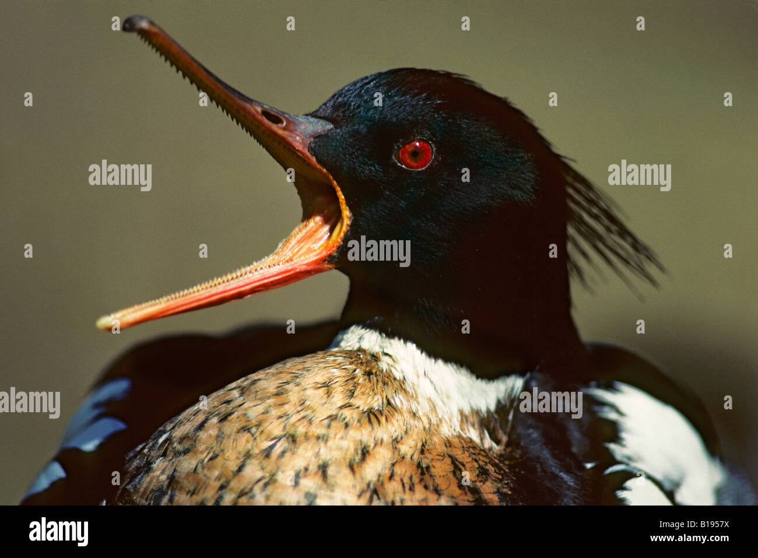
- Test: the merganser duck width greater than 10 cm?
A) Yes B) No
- A) Yes
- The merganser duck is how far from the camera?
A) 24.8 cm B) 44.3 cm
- A) 24.8 cm
